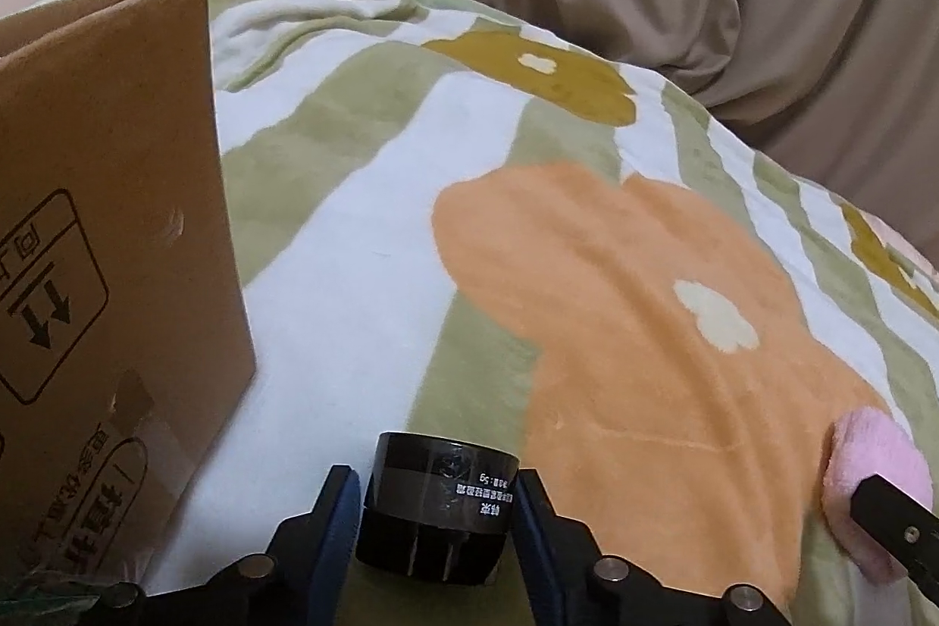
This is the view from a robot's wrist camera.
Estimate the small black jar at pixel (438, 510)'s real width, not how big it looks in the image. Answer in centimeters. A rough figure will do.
3 centimeters
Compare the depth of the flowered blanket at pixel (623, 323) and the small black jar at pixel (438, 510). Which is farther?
the flowered blanket
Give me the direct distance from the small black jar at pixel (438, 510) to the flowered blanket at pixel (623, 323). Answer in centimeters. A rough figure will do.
11 centimeters
